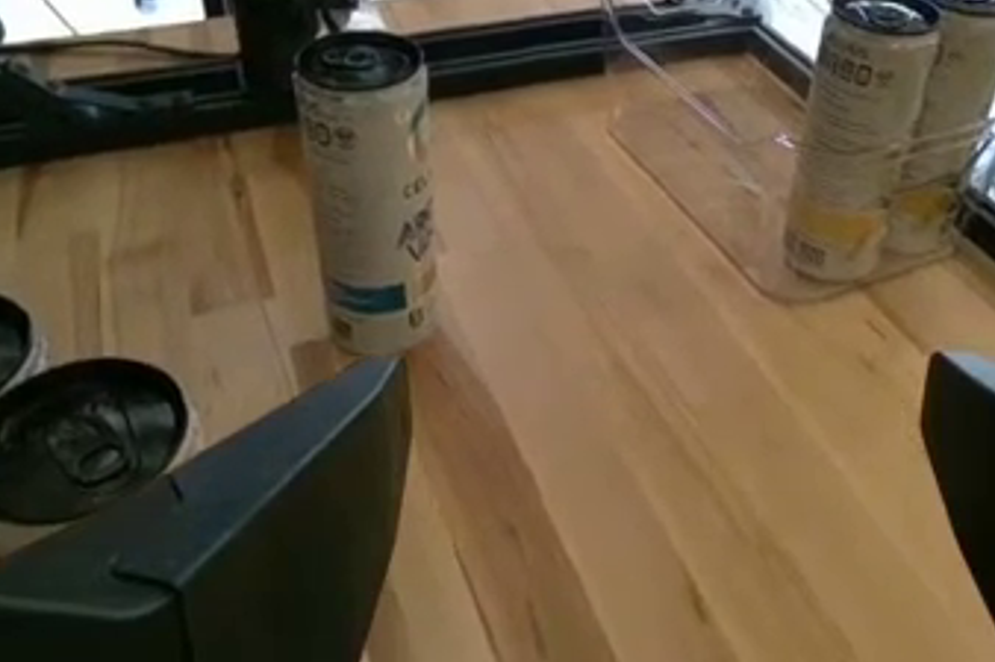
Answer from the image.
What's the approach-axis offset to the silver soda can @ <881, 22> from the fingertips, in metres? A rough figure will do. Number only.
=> 0.38
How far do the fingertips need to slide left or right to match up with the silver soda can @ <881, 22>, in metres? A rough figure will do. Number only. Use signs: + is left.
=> -0.13
